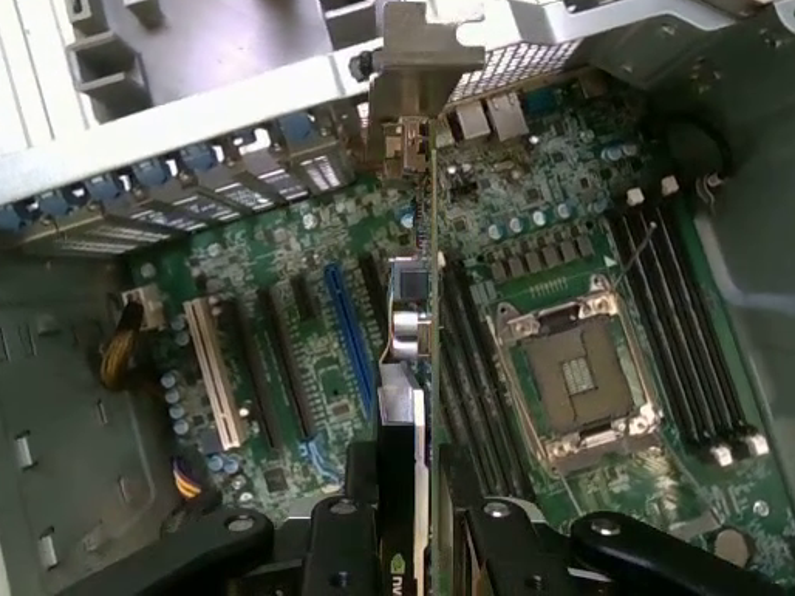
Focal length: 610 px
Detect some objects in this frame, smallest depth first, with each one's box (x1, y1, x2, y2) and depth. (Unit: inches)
black RAM slot: [660, 201, 755, 437]; 13.0 in
black RAM slot: [609, 218, 707, 446]; 13.3 in
silver CPU socket: [495, 276, 662, 474]; 13.4 in
black RAM slot: [626, 209, 719, 444]; 13.4 in
black RAM slot: [258, 288, 314, 440]; 13.4 in
black RAM slot: [441, 320, 512, 495]; 13.4 in
black RAM slot: [442, 262, 535, 500]; 13.6 in
black RAM slot: [357, 254, 388, 339]; 13.7 in
black RAM slot: [221, 300, 283, 449]; 13.9 in

